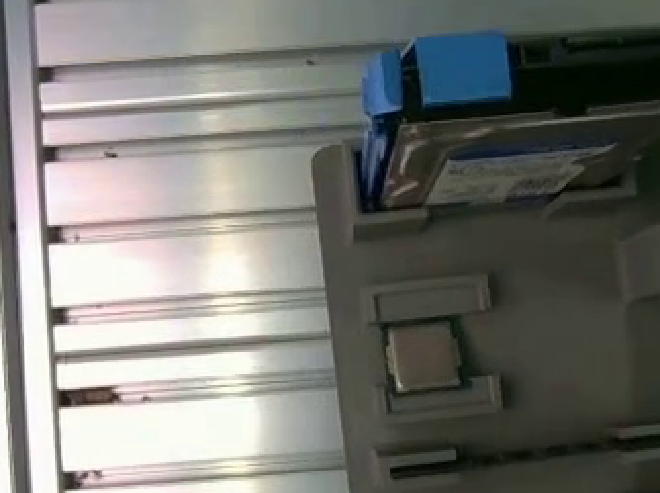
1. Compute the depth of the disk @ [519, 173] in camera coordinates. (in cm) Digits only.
29.7
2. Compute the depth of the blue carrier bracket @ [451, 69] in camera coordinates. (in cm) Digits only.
22.2
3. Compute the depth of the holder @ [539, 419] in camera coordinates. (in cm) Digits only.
37.0
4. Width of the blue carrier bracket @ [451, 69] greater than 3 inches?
nope
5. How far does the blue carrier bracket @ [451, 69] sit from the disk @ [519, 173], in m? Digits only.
0.084
